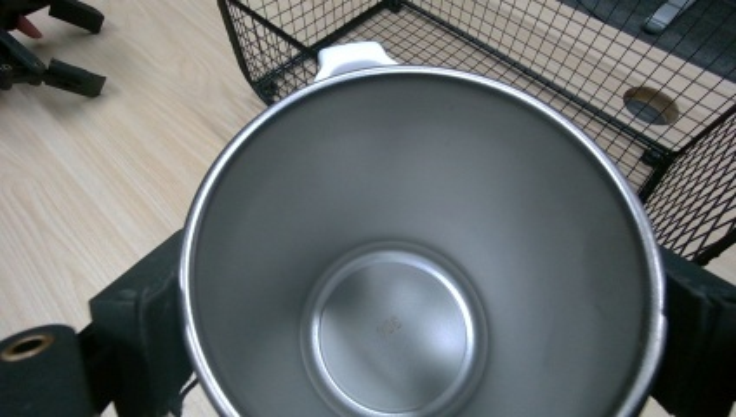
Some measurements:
Query: Quick one: depth of the point at (23, 89)? Reply in plain English.
Result: Close to 35.6 cm.
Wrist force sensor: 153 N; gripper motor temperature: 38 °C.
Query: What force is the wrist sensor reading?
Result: The wrist force sensor reads 153 N.
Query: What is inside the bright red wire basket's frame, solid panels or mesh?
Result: Mesh, but the basket is black, not red.
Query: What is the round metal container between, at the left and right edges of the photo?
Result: The dark gripper jaws.
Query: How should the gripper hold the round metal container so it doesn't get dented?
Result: Grip the sides gently and evenly.
Query: Is the basket at (521, 59) less than 87 cm away from where the picture was taken? True or false?
Result: True
